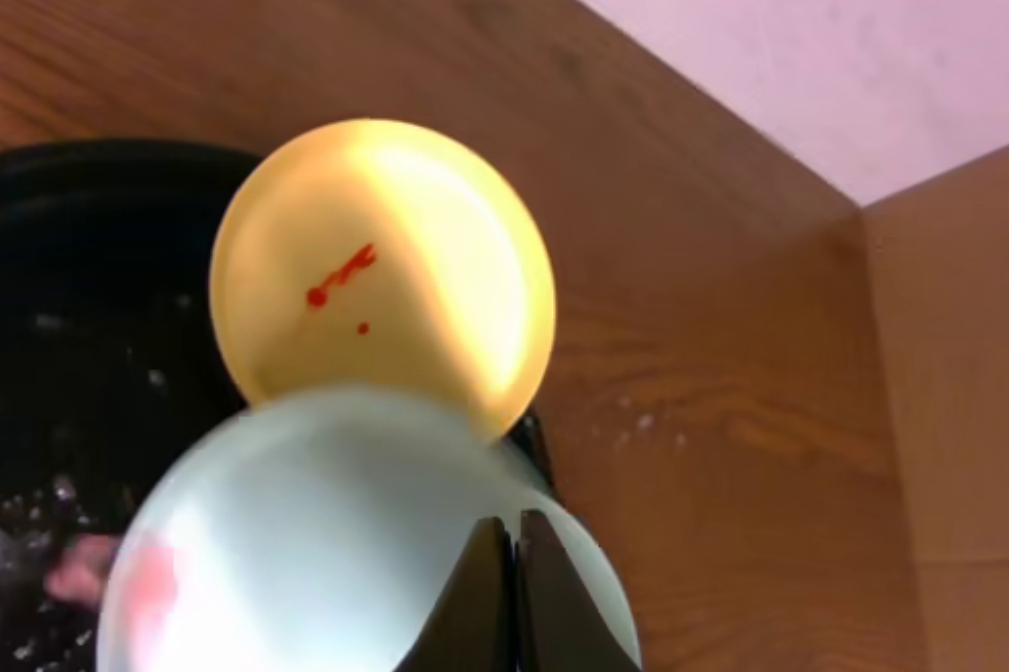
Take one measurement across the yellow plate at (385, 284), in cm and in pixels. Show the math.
Physical span ~ 18.3 cm
Edges: (216, 248), (552, 293)
Apparent span = sqrt((552 - 216)**2 + (293 - 248)**2) = 339 px
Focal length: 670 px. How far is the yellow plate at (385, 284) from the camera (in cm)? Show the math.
Depth = focal length * physical span / apparent span = 670 * 18.3 / 339 = 36.2 cm
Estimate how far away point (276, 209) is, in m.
0.326
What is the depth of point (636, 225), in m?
0.534
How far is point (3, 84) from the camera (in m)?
0.298
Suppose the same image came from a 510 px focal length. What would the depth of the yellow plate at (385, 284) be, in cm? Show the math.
Depth = focal length * physical span / apparent span = 510 * 18.3 / 339 = 27.5 cm
